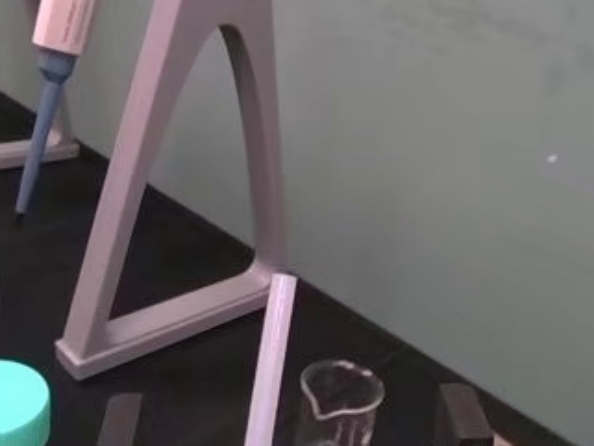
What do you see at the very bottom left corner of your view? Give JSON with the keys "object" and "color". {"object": "round cap or lid", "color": "teal"}
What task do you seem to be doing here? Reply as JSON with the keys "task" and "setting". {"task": "handling labware, perhaps reaching for the white rod or the glass beaker", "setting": "lab bench"}
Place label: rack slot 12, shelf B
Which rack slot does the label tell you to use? Slot 12
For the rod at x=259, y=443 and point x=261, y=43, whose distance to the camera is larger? Point x=261, y=43.
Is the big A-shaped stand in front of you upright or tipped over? The stand is upright.
